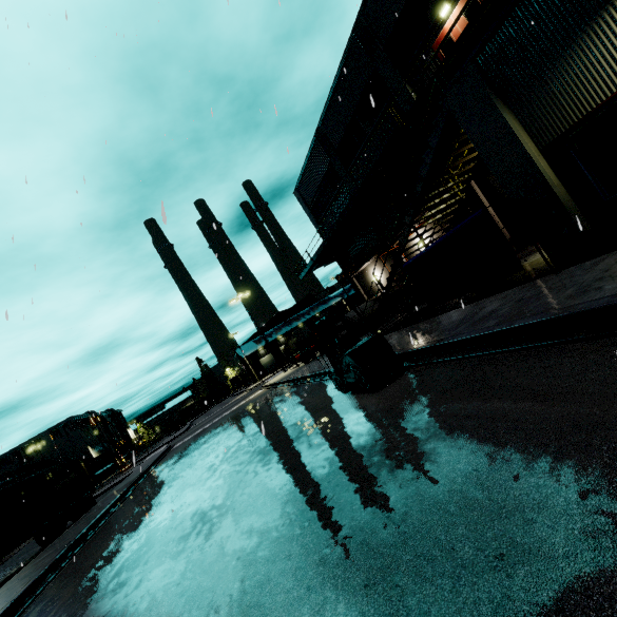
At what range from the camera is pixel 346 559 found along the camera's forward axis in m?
3.07

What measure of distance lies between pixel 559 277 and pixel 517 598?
680 centimetres

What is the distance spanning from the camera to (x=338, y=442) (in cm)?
627

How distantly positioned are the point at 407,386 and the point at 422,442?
2724 mm

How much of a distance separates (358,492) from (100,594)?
5.68 metres

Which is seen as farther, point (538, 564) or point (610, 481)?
point (610, 481)

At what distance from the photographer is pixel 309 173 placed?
30302 millimetres

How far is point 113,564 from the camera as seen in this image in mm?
7412

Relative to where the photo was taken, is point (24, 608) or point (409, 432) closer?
point (409, 432)

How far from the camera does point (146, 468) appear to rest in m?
24.3

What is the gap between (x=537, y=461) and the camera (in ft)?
9.24

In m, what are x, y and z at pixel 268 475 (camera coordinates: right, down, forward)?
(-0.82, 3.46, 6.90)

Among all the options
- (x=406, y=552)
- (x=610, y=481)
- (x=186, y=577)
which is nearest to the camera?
(x=610, y=481)

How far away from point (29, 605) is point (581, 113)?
16483 mm

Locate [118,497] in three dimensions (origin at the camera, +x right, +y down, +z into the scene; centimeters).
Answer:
(-982, 982, 1742)

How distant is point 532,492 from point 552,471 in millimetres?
250

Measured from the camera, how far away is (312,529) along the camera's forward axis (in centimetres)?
390

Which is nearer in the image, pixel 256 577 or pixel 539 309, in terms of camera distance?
pixel 256 577

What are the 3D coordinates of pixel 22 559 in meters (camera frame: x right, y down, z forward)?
(-17.38, 15.33, 20.47)

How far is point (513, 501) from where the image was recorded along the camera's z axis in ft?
8.42

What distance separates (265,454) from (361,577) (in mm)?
6401

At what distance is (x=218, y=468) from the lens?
10511 millimetres

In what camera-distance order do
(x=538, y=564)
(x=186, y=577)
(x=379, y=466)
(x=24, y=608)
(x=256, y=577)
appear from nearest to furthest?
(x=538, y=564), (x=256, y=577), (x=379, y=466), (x=186, y=577), (x=24, y=608)
